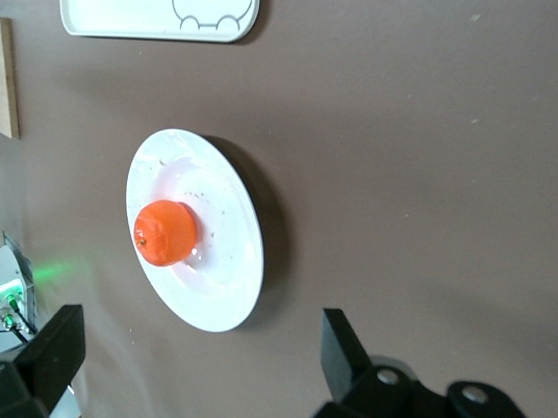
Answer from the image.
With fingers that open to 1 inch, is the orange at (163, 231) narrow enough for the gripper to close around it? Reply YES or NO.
NO
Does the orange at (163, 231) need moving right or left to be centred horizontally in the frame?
right
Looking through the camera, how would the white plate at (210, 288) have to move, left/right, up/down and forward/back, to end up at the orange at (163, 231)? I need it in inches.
left 1.9 inches, up 2.8 inches and back 1.1 inches
